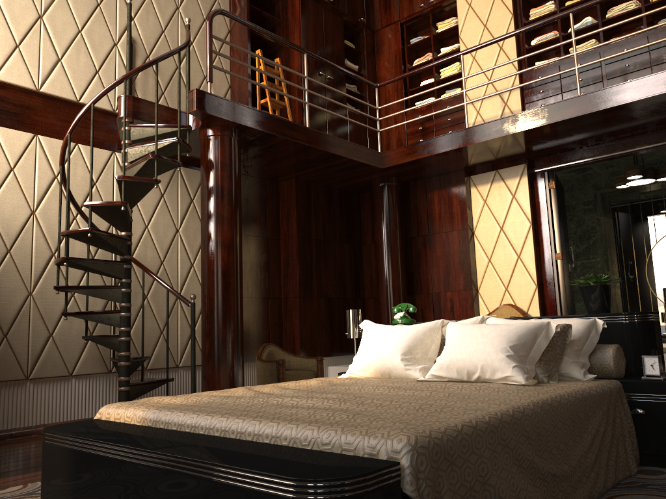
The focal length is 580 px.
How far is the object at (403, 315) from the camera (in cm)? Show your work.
Edge pixels: (392, 310), (416, 310)
Real size ≈ 15.5 cm
Apparent size = 416 - 392 = 24 px
Distance from the camera = focal length * real size / apparent size = 580 * 15.5 / 24 = 374.6 cm
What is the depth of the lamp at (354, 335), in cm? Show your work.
Edge pixels: (355, 309), (355, 355)
Real size ≈ 29.9 cm
Apparent size = 355 - 309 = 46 px
Distance from the camera = focal length * real size / apparent size = 580 * 29.9 / 46 = 377.0 cm
